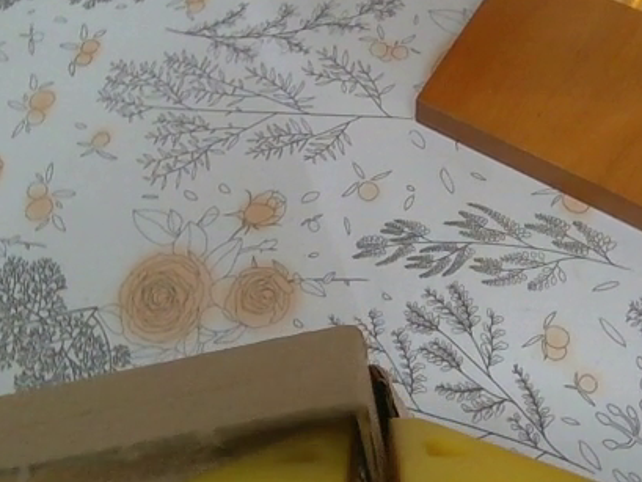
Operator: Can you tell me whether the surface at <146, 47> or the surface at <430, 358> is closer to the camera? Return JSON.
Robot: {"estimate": "surface at <430, 358>"}
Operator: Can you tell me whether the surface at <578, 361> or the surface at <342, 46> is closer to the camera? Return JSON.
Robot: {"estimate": "surface at <578, 361>"}
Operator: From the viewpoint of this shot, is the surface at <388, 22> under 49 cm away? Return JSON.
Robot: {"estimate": true}
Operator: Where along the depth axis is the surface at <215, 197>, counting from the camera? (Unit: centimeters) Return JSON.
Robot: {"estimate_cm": 27.9}
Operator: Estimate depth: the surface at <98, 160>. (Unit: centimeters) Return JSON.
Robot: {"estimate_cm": 29.5}
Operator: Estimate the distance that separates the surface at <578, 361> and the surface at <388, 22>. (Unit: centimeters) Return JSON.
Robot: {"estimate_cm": 18.4}
